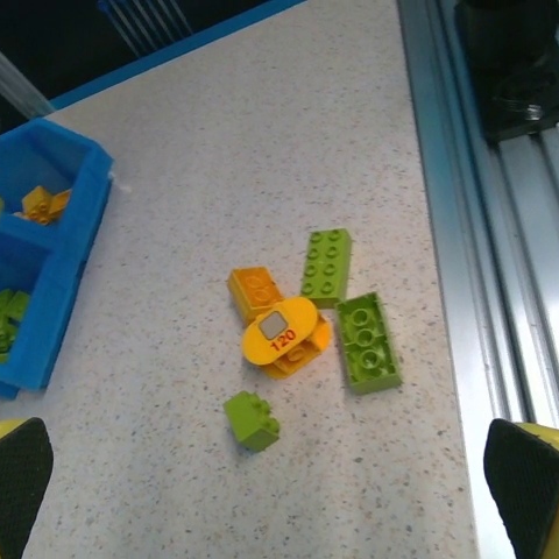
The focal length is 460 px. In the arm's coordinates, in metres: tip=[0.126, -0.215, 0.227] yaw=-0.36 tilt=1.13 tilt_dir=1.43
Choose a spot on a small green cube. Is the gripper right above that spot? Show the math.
Small green cube: at (252, 420)
Spot straight below the gripper: (431, 538)
Gap right in the image ≈ -0.098 m
Gap up in the image ≈ 0.070 m
Image right, in the arm's axes = (cos(yaw), sin(yaw)) = (cos(-0.36), sin(-0.36)) = (0.936, -0.352)
Image up, in the arm's axes = (-sin(yaw), cos(yaw)) = (0.352, 0.936)
Move = gap right × image right + gap up × image up = -0.098 × (0.936, -0.352) + 0.070 × (0.352, 0.936) = (-0.067, 0.100) m
Target = tip + move = (0.126, -0.215) + (-0.067, 0.100) = (0.059, -0.115) m
Distance to move = √((-0.067)² + 0.100²) = 0.120 m
Lined up (within 0.02 m)? 0.120 ≥ 0.02, so no
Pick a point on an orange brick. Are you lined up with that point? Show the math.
Orange brick: at (255, 285)
Spot straight below the gripper: (431, 538)
Gap right in the image ≈ -0.098 m
Gap up in the image ≈ 0.180 m
Image right, in the arm's axes = (cos(yaw), sin(yaw)) = (cos(-0.36), sin(-0.36)) = (0.936, -0.352)
Image up, in the arm's axes = (-sin(yaw), cos(yaw)) = (0.352, 0.936)
Move = gap right × image right + gap up × image up = -0.098 × (0.936, -0.352) + 0.180 × (0.352, 0.936) = (-0.028, 0.203) m
Target = tip + move = (0.126, -0.215) + (-0.028, 0.203) = (0.098, -0.012) m
Distance to move = √((-0.028)² + 0.203²) = 0.205 m
Lined up (within 0.02 m)? 0.205 ≥ 0.02, so no
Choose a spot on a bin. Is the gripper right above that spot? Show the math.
Bin: at (64, 281)
Spot straight below the gripper: (431, 538)
Gap right in the image ≈ -0.321 m
Gap up in the image ≈ 0.245 m
Image right, in the arm's axes = (cos(yaw), sin(yaw)) = (cos(-0.36), sin(-0.36)) = (0.936, -0.352)
Image up, in the arm's axes = (-sin(yaw), cos(yaw)) = (0.352, 0.936)
Move = gap right × image right + gap up × image up = -0.321 × (0.936, -0.352) + 0.245 × (0.352, 0.936) = (-0.214, 0.342) m
Target = tip + move = (0.126, -0.215) + (-0.214, 0.342) = (-0.088, 0.127) m
Distance to move = √((-0.214)² + 0.342²) = 0.403 m
Lined up (within 0.02 m)? 0.403 ≥ 0.02, so no
